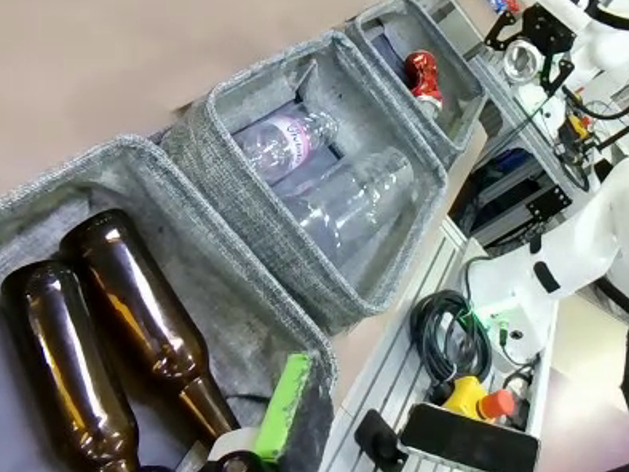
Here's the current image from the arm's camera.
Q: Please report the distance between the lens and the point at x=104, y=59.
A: 49.0 centimeters.
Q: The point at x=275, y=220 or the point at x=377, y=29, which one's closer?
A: The point at x=275, y=220.
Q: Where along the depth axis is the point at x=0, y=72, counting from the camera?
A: 40.6 centimeters.
